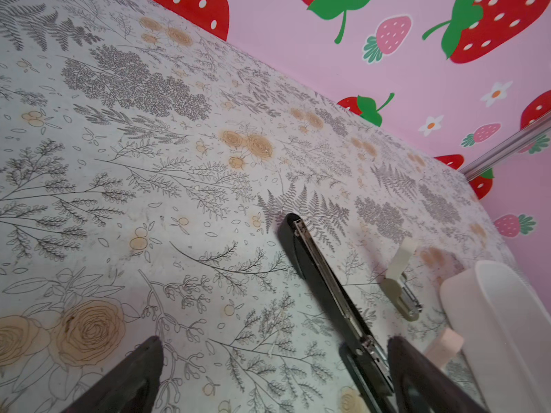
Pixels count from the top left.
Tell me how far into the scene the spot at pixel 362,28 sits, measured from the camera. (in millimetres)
The camera is 477 millimetres from the spot at pixel 362,28.

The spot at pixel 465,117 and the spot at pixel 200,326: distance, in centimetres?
Straight line: 80.8 centimetres.

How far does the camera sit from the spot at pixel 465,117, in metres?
Its depth is about 0.642 metres.

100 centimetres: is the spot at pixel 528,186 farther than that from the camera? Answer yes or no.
no

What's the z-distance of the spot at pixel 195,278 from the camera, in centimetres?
It's roughly 20.3 centimetres from the lens.

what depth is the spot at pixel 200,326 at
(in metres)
0.185 metres or so.

